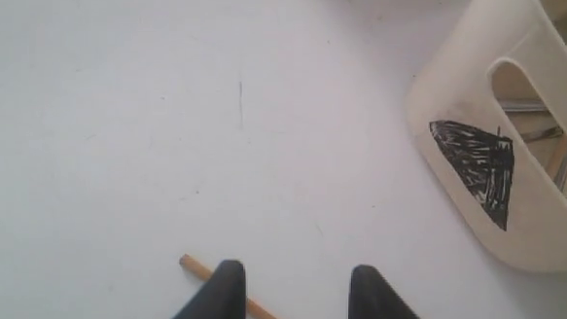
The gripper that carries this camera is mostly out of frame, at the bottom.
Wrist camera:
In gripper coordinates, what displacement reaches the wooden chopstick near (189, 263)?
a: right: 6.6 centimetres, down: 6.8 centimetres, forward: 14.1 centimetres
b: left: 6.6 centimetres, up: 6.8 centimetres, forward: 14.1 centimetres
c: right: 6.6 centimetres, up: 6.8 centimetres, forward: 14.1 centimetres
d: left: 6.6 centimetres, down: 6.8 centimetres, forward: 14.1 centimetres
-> d
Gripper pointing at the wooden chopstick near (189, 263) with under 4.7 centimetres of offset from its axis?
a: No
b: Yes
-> a
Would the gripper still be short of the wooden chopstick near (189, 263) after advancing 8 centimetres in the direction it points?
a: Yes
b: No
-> a
